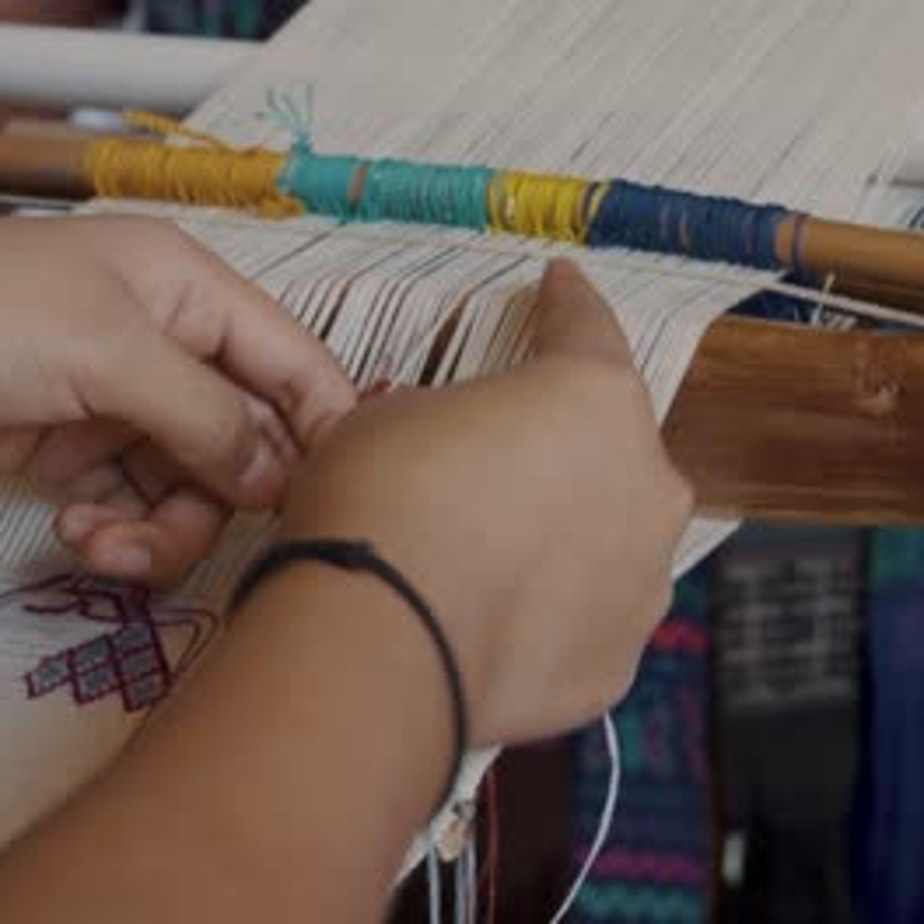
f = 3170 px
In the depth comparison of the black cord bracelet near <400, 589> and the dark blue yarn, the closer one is the black cord bracelet.
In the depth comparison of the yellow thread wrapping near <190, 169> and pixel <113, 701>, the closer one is pixel <113, 701>.
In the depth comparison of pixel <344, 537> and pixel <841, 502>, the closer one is pixel <344, 537>.
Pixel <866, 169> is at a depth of 0.839 meters.
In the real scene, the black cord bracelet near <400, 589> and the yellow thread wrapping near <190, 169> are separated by 0.275 meters, point to point.
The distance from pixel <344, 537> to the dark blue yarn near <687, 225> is 0.209 meters.
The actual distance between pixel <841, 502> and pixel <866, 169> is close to 0.118 meters.
